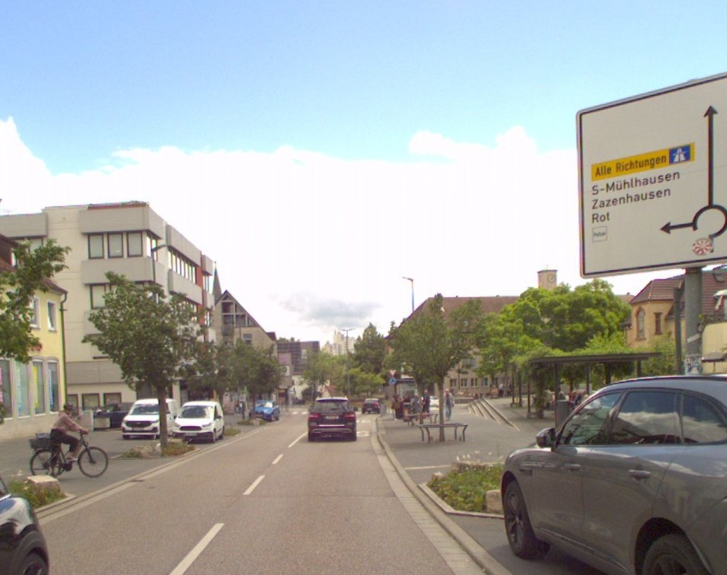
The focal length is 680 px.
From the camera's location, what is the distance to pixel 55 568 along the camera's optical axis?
4487 millimetres

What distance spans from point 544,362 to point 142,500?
21344 millimetres

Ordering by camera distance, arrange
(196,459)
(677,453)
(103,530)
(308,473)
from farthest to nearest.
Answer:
(196,459) → (308,473) → (103,530) → (677,453)

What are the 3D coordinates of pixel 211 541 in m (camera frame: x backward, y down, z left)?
(-7.28, 2.86, 1.75)

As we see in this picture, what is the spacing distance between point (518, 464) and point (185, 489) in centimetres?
774

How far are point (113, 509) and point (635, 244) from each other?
828cm

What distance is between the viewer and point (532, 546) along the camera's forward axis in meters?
6.25

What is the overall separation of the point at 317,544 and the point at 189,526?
209 cm

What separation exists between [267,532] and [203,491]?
4.45 metres

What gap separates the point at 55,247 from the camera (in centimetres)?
1063

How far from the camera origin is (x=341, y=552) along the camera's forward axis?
22.0 ft

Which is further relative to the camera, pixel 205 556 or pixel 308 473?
pixel 308 473

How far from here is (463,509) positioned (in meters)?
9.05

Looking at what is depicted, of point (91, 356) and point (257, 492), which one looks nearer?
point (257, 492)

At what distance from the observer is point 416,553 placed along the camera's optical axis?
262 inches

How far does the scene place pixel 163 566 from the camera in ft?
20.0

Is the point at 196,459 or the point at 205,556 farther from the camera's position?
the point at 196,459

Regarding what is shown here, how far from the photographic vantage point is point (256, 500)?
10609mm

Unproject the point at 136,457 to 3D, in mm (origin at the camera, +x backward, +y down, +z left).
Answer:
(-19199, 4994, 6852)

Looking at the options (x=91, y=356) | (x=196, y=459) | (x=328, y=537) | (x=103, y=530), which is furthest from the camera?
(x=91, y=356)

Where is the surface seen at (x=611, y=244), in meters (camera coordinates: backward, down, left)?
(-8.56, -0.45, -2.92)

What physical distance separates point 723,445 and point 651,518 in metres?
0.78

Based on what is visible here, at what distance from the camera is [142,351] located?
20.5 meters
